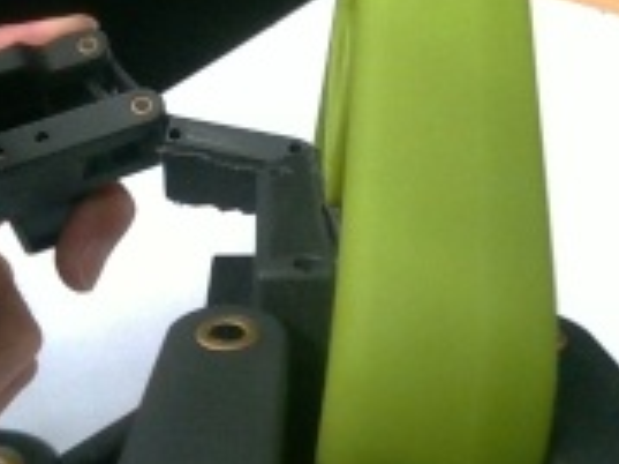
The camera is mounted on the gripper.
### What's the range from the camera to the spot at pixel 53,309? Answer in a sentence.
In this image, the depth of the spot at pixel 53,309 is roughly 40.9 cm.

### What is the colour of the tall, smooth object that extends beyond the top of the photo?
The tall, smooth object is lime green.

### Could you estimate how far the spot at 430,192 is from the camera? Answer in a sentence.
From where the picture was taken, the spot at 430,192 is about 6.9 cm away.

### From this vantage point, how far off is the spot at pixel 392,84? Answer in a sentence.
From the viewpoint of this photo, the spot at pixel 392,84 is 7.3 cm away.

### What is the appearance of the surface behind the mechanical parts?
A plain white surface.

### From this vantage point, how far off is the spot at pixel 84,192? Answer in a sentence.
The range from the camera to the spot at pixel 84,192 is 17.8 cm.

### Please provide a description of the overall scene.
The photo shows a close view of dark, jointed mechanical parts with brass-coloured rings, beside a large upright object with a smooth surface. Part of a person's hand is visible at the left, holding one of the mechanical parts. A plain, pale area and a darker region appear in the background.

